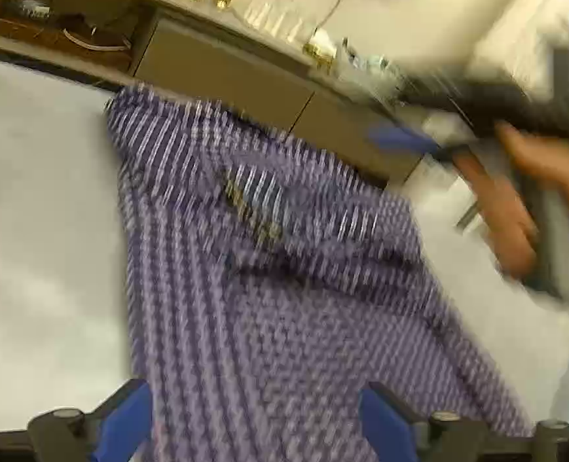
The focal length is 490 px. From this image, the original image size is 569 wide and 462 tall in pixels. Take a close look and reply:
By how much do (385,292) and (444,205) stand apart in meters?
1.591

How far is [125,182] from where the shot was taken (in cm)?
37.1

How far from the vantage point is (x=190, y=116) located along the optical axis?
48.1cm

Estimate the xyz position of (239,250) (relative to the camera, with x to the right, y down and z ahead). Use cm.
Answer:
(-3.3, 1.4, 36.9)

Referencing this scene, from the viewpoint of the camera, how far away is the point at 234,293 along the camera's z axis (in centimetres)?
33.9

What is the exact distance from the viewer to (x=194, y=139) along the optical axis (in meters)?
0.449

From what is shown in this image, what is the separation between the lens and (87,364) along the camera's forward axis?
0.752 ft

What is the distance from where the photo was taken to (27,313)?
0.761ft

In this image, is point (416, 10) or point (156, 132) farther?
point (416, 10)

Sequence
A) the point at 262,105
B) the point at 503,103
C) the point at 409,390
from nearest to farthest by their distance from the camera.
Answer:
the point at 503,103 → the point at 409,390 → the point at 262,105

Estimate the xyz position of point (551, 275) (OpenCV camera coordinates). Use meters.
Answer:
(0.150, 0.021, 0.248)

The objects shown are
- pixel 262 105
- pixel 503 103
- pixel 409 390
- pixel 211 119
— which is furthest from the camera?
pixel 262 105

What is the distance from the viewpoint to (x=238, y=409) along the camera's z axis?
25.8 cm

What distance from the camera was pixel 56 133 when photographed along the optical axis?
38.2 centimetres

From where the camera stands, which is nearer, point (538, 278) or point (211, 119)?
point (538, 278)

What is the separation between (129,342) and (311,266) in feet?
0.575

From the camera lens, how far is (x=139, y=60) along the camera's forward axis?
1333mm

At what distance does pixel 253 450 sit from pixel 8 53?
1.361 m

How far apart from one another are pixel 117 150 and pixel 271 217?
14.6cm

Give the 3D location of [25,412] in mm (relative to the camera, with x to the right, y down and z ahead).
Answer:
(-116, 79, 189)

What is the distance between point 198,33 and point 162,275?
3.990 ft

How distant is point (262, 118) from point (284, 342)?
1.312 metres
